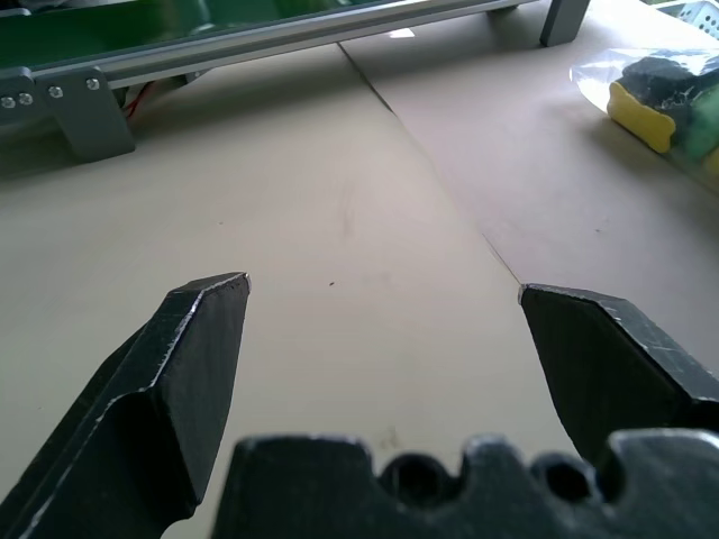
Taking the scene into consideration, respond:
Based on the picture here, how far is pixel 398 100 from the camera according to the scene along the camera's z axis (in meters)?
0.40

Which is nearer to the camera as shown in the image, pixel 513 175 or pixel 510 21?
pixel 513 175

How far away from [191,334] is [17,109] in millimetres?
301

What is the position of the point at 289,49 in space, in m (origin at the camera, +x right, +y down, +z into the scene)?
(-0.053, -0.178, 0.357)

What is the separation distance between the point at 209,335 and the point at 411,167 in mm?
287

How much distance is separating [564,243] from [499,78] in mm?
221

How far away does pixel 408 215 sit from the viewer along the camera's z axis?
307mm

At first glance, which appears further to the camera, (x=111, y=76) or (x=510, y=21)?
(x=510, y=21)

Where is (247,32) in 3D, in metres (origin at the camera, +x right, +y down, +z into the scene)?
(-0.080, -0.178, 0.329)

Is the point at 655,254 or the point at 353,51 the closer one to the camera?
the point at 655,254

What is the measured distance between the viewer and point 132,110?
370mm

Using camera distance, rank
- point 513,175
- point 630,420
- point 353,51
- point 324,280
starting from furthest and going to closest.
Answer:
point 353,51 > point 513,175 > point 324,280 > point 630,420

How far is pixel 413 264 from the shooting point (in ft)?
0.91

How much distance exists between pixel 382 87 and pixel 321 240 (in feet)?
0.67

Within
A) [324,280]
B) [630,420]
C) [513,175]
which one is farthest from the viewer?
[513,175]

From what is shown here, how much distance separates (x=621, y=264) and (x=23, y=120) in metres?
0.40

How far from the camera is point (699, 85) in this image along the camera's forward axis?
12.74 inches

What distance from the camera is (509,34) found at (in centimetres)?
49.5

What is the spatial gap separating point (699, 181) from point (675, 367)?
0.36 metres

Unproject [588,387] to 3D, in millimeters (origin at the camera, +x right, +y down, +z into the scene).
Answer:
(41, 21, 79)

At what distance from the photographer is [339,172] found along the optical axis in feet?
1.10

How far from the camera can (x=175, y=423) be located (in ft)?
0.20

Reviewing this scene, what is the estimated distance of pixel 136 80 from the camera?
0.31 m
